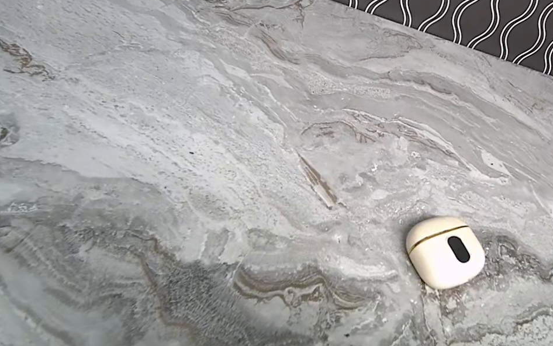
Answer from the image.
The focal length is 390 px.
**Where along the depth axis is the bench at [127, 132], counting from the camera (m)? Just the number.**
0.293

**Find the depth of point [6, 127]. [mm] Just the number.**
280

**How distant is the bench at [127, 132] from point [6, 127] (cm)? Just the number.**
6.2

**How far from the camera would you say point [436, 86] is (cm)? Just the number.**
41.5

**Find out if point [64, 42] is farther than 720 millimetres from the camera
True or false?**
False.

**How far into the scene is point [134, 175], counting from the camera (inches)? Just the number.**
10.7

